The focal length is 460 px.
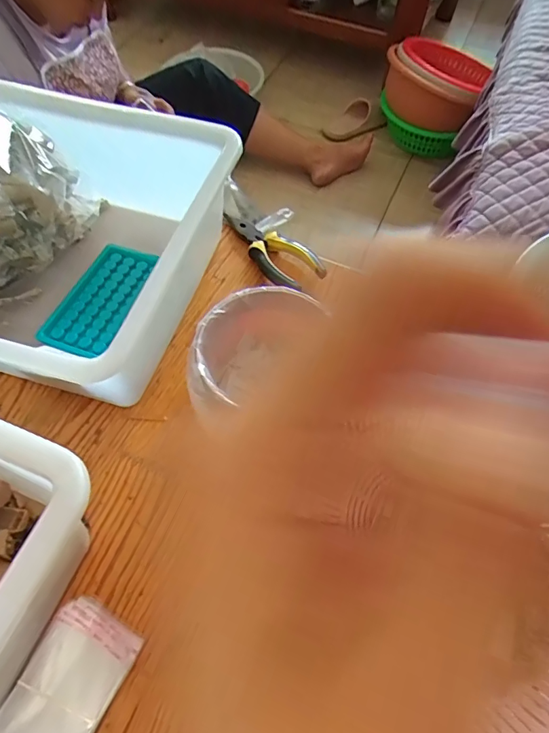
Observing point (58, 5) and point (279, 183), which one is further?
point (279, 183)

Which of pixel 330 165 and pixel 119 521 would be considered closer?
pixel 119 521

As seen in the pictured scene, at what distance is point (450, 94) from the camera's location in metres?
1.181

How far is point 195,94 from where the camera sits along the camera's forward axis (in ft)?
4.071

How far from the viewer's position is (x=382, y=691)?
326 millimetres

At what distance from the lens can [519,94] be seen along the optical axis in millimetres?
816

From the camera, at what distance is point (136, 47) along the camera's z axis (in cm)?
162.4

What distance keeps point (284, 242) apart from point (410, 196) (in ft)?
3.088

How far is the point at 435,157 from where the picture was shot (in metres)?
1.394

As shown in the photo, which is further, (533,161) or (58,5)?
(58,5)

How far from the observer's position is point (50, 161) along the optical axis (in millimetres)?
433

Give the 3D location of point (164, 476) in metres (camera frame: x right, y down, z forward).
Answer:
(-0.094, 0.094, 0.394)

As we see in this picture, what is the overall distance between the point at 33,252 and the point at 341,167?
1.095 m

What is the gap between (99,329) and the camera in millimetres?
436

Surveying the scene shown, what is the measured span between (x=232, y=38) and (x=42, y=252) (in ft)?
5.370

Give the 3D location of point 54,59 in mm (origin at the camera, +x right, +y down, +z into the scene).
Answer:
(-430, -601, 908)

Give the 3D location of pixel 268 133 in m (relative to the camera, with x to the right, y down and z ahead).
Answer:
(-0.017, -0.656, 1.299)

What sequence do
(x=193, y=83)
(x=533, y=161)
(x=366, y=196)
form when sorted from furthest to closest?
(x=366, y=196) → (x=193, y=83) → (x=533, y=161)

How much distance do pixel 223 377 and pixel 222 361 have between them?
1.4cm

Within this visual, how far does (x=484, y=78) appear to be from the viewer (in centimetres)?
122.7

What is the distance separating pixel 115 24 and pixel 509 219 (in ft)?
5.321

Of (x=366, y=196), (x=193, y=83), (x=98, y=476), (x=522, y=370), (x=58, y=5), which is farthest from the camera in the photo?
(x=366, y=196)

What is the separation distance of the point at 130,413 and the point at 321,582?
21.9cm
